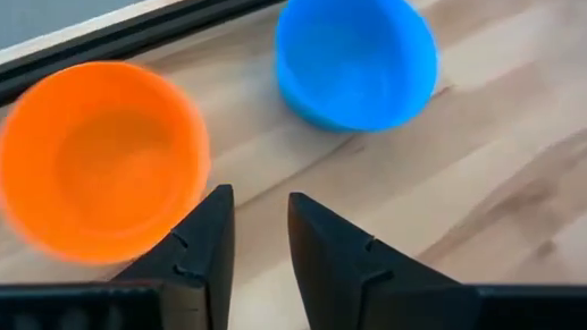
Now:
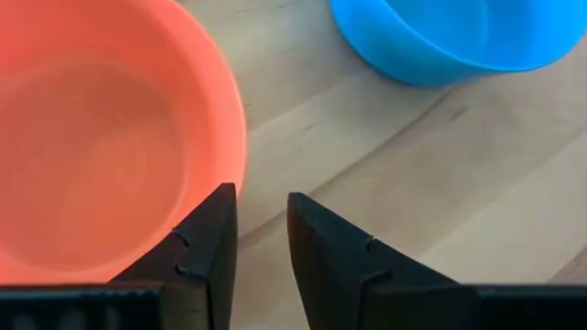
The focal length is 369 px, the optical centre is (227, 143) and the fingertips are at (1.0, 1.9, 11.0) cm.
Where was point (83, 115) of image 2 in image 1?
[114, 146]
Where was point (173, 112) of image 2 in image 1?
[167, 144]
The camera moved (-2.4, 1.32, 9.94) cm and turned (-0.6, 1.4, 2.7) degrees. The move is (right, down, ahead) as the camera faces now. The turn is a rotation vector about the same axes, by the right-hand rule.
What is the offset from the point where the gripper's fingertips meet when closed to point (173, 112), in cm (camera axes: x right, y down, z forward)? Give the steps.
Match in image 1: (167, 144)
Lens distortion: small
Corrected for the turn = (167, 144) rotated by (0.6, -1.4, -2.7) degrees = (158, 143)
Parallax in y = 143 - 112 = 31 px
Pixels from centre = 143 - 143 = 0 px
Depth = (focal length * move down - pixels from centre * move ahead) / parallax = (369 * 1.32 - 0 * 9.94) / 31 = (487.08 - 0) / 31 = 487.08 / 31 = 15.7 cm
Right of the camera = (x - centre x) * depth / focal length = (173 - 227) * 15.7 / 369 = -2.3 cm
Down from the camera = (y - centre y) * depth / focal length = (112 - 143) * 15.7 / 369 = -1.3 cm
Offset = (right, down, depth) - fingertips = (-2.3, -1.3, 15.7) - (1.0, 1.9, 11.0) = (-3.3, -3.2, 4.7) cm
Between the fingers? no
